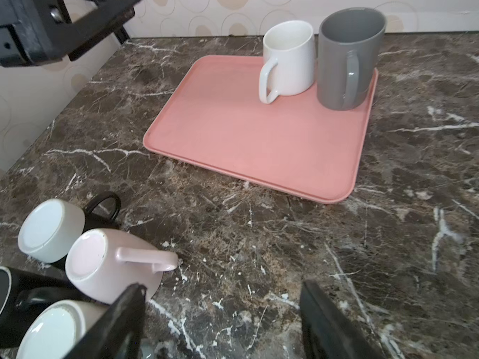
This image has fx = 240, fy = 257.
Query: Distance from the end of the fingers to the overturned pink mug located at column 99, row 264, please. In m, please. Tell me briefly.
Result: Close to 0.207m.
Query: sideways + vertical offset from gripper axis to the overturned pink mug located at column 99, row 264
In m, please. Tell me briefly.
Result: You'd move 0.126m left and 0.117m down.
